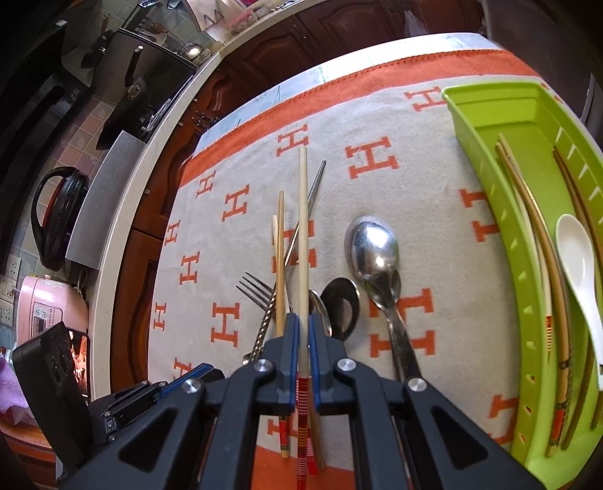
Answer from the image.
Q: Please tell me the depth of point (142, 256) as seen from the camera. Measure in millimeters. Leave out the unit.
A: 416
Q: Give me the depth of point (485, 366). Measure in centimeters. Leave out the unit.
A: 10.1
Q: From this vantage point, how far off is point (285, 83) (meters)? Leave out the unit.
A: 0.348
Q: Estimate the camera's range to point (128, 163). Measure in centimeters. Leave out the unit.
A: 41.3
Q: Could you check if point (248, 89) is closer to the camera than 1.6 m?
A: Yes
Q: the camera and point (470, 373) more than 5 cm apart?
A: Yes
